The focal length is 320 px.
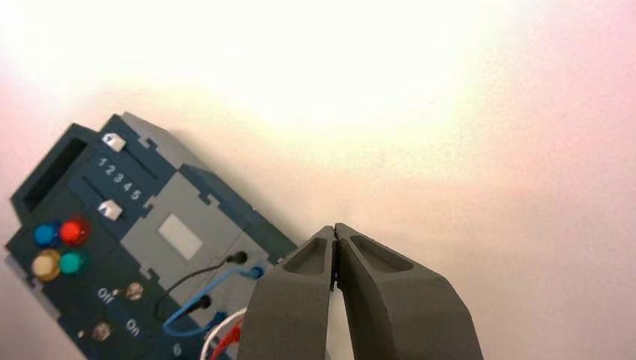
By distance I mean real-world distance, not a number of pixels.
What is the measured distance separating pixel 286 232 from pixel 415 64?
269 millimetres

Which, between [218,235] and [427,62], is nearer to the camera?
[218,235]

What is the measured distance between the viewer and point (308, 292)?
7.7cm

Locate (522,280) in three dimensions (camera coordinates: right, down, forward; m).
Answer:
(0.232, 0.110, 0.350)

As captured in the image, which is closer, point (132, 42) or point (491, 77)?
point (491, 77)

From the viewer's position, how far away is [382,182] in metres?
0.391

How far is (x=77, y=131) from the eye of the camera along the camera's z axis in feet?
1.218

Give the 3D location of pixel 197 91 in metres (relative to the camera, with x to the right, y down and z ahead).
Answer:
(-0.164, -0.128, 0.452)

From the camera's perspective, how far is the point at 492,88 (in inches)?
15.18

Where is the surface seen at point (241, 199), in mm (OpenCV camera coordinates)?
(-87, 21, 388)

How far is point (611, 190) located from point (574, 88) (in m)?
0.123

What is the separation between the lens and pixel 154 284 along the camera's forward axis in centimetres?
32.7

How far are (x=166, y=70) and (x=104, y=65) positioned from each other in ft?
0.354

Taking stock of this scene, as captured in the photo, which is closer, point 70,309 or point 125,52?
point 70,309

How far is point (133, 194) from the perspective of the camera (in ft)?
1.133

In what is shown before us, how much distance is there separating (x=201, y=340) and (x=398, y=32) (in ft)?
1.403

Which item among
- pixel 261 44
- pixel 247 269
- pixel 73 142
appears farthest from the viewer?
pixel 261 44

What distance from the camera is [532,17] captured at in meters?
0.390

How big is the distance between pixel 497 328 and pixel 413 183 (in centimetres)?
18.3

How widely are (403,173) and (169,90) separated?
34.7 cm

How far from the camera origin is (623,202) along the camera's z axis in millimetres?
345

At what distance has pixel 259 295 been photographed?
0.247ft

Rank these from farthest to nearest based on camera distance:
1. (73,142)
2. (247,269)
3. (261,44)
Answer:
(261,44), (73,142), (247,269)
